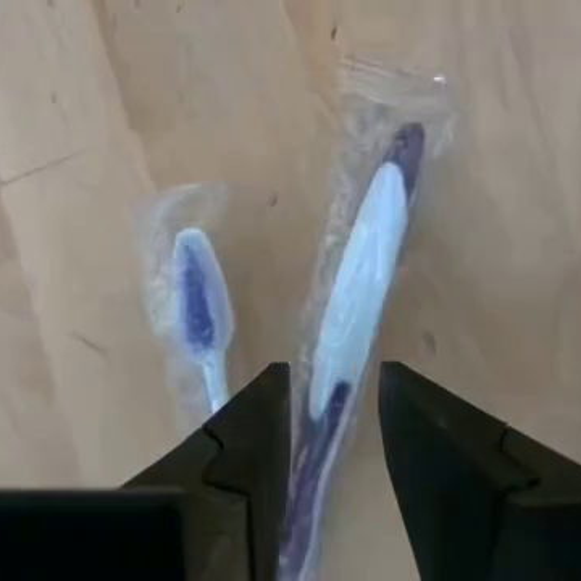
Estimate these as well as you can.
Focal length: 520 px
what sideways move puts the gripper in line with the blue-bristled toothbrush at pixel (352,315) in meters? Positive means right.
=> +0.005
From the fingertips, how far forward (along the gripper axis) is the blue-bristled toothbrush at pixel (352,315) in meters?
=> 0.012
Seen from my wrist camera, is the blue-bristled toothbrush at pixel (352,315) above or below my line, and how far in meters? Count up as positive.
=> +0.010
